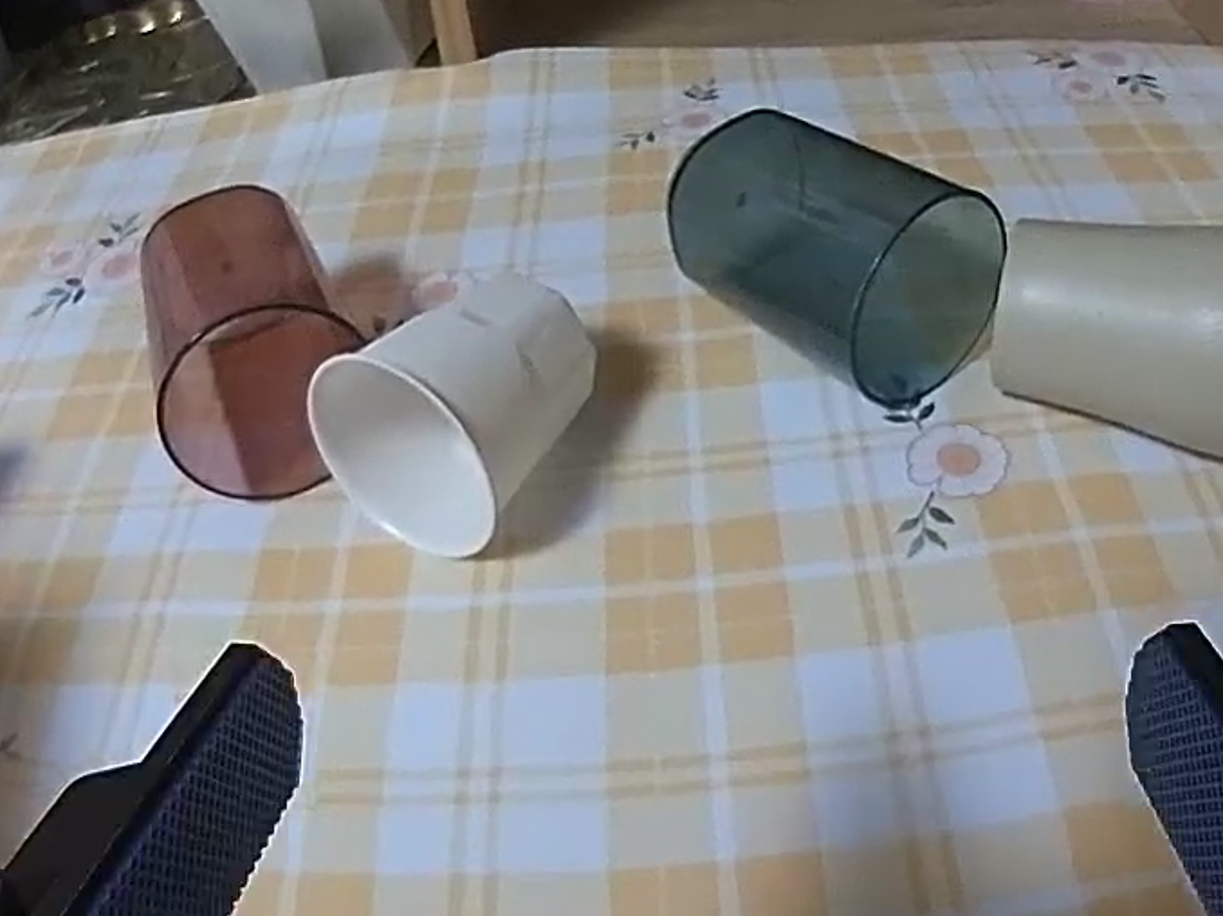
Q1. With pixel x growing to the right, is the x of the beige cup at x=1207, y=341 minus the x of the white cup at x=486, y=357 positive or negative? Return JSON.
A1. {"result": "positive"}

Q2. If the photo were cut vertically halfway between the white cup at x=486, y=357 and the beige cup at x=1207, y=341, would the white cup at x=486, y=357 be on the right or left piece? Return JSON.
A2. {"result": "left"}

